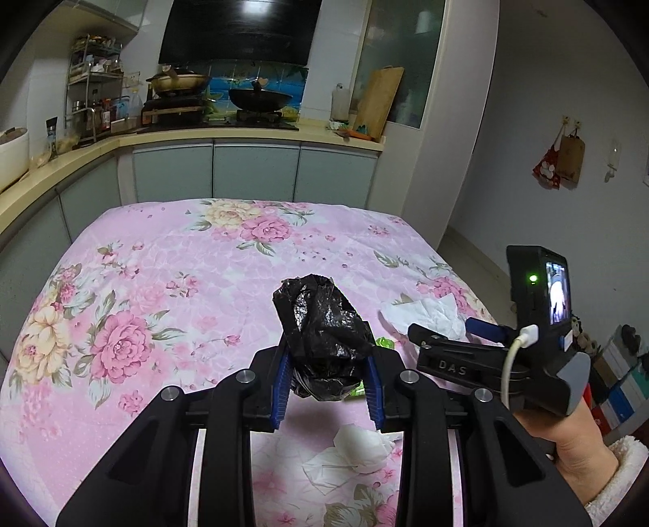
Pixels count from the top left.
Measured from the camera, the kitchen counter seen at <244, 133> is 84.7 cm away.
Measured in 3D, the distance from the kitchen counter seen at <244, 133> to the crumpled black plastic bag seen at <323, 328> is 98.9 cm.
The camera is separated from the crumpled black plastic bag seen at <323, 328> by 9.3 cm.
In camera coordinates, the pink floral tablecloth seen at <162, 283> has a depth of 24.4 cm.
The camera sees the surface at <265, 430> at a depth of 6.2 cm.
